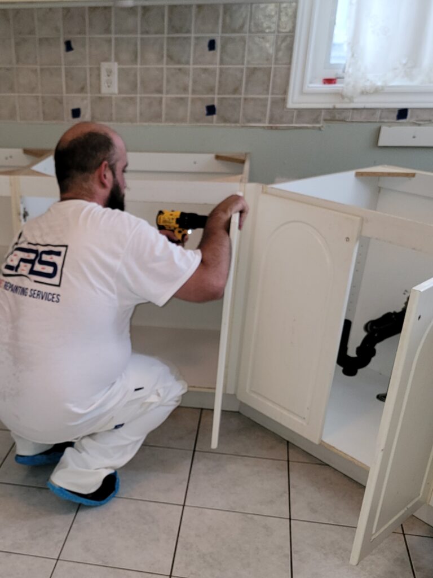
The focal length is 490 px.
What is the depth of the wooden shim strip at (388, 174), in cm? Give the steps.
Edges: (354, 174), (415, 174)
Physical size ~ 21.7 cm
Apparent size = 415 - 354 = 61 px
Distance = focal length * physical size / apparent size = 490 * 21.7 / 61 = 174.3 cm
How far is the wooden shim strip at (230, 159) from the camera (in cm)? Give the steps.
Edges: (214, 158), (246, 158)
Physical size ~ 12.8 cm
Apparent size = 246 - 214 = 32 px
Distance = focal length * physical size / apparent size = 490 * 12.8 / 32 = 196.0 cm
